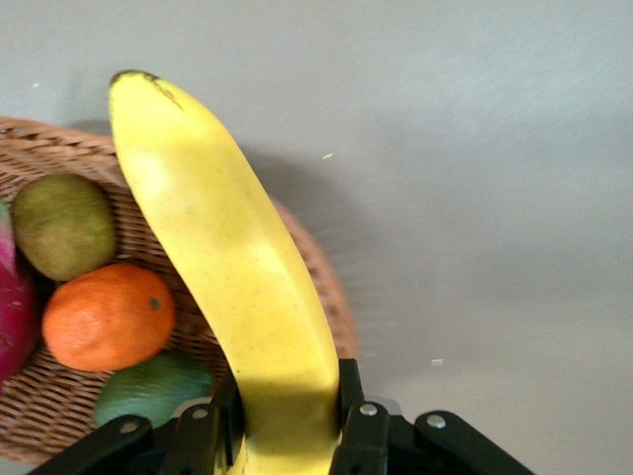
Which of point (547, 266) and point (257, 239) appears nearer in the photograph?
point (257, 239)

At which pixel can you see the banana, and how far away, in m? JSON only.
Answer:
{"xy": [228, 266], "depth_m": 0.113}

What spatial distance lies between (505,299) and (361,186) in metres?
0.13

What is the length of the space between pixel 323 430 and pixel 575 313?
23.5 centimetres

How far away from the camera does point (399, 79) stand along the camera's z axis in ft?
0.80

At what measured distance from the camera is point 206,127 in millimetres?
108

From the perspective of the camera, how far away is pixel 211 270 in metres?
0.11

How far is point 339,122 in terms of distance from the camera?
255 mm

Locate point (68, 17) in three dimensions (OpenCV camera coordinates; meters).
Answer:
(-0.166, -0.147, 0.251)

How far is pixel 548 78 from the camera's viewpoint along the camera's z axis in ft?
0.78

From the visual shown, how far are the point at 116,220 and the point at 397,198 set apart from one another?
0.18 meters

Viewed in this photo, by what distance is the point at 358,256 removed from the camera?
27.8cm

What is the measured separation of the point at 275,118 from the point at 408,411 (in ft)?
0.81

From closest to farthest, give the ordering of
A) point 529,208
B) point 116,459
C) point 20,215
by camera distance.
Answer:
point 116,459
point 20,215
point 529,208

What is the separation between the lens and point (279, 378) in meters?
0.12

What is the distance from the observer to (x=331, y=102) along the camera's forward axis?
0.25 metres

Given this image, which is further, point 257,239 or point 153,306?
point 153,306

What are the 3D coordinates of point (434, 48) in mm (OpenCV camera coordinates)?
(73, -119, 239)
